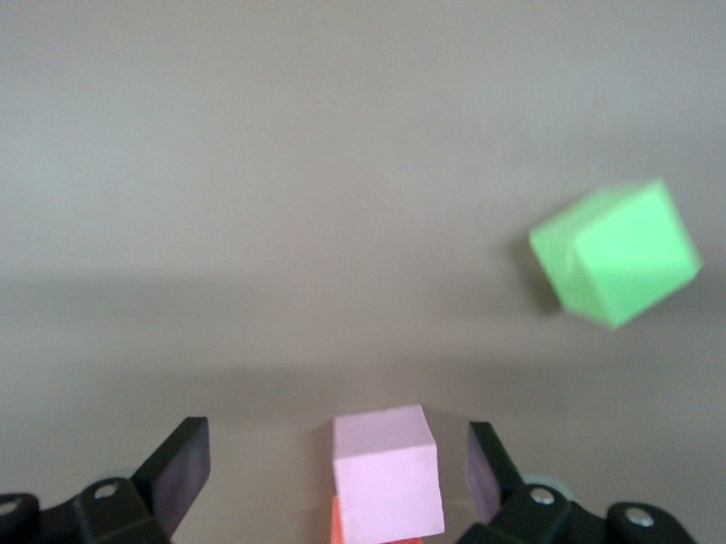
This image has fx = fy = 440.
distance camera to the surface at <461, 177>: 30.2 cm
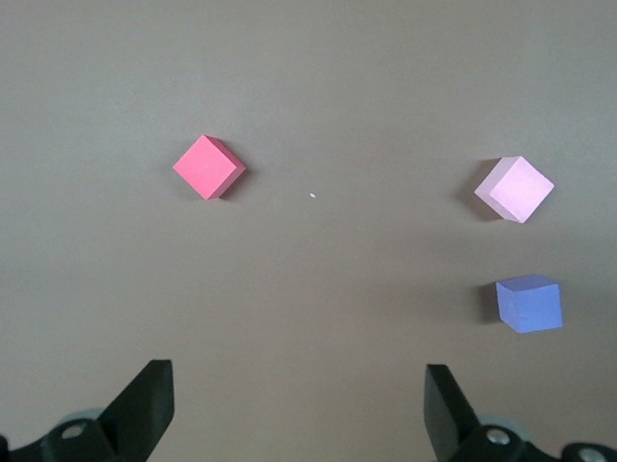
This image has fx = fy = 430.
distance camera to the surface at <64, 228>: 62.4 cm
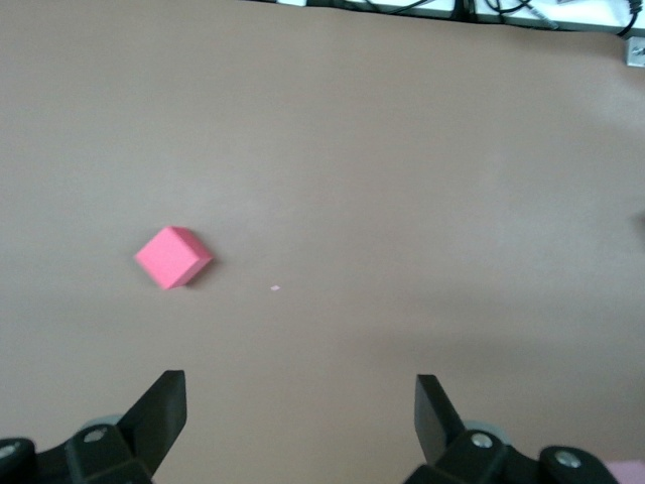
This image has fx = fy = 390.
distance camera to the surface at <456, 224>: 55.5 cm
